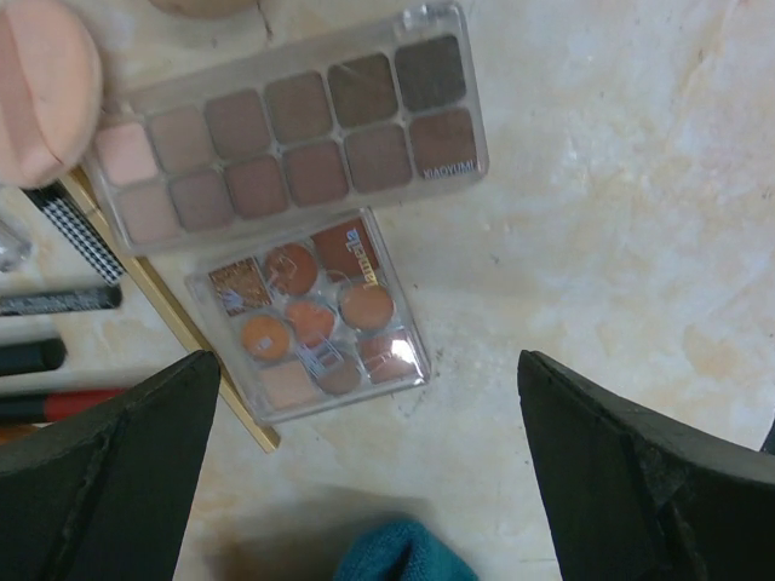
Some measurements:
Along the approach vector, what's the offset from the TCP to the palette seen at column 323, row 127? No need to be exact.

0.07 meters

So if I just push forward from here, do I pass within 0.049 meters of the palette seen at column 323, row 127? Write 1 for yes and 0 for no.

1

